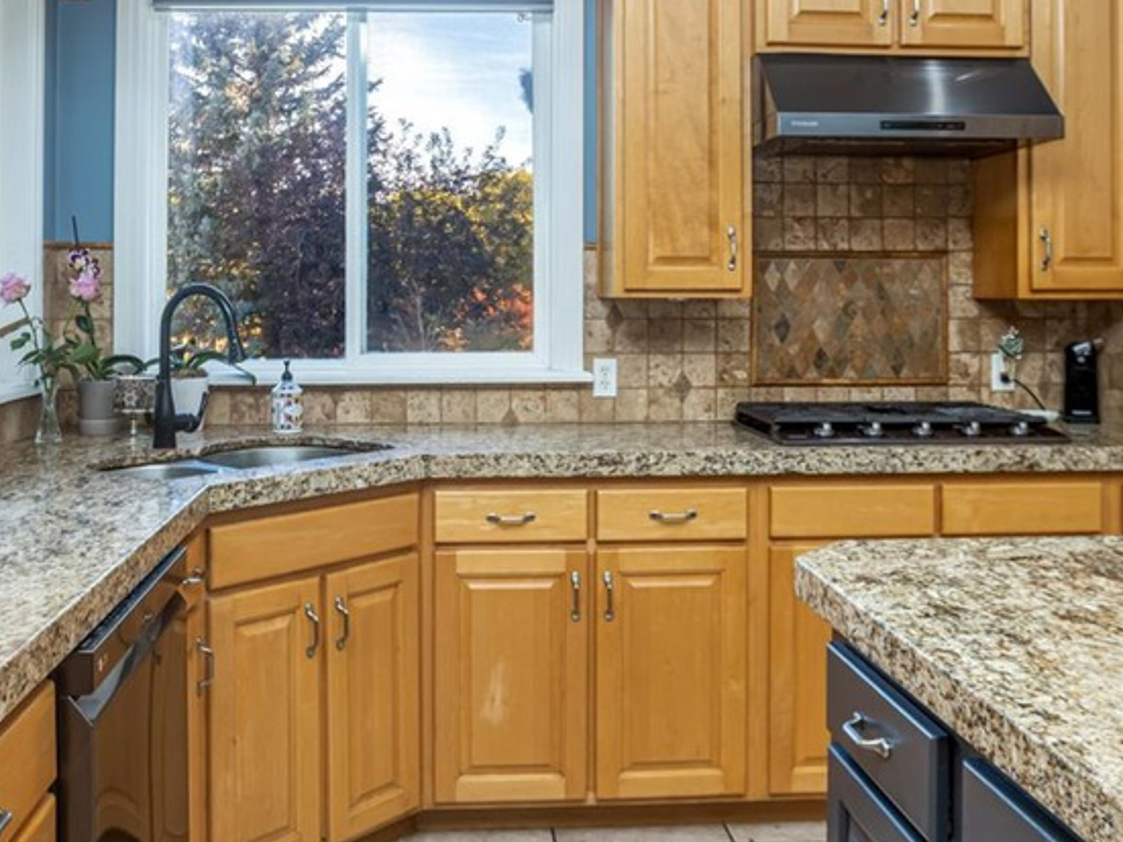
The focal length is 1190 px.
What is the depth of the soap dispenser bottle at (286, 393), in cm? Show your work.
Edge pixels: (286, 360), (286, 435)
Real size: about 20.1 cm
Size in the image = 435 - 360 = 75 px
Depth = focal length * real size / size in the image = 1190 * 20.1 / 75 = 318.9 cm
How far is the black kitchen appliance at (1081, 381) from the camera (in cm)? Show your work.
Edge pixels: (1083, 340), (1081, 423)
Real size: about 24.3 cm
Size in the image = sqrt((1083 - 1081)^2 + (423 - 340)^2) = 83 px
Depth = focal length * real size / size in the image = 1190 * 24.3 / 83 = 348.4 cm
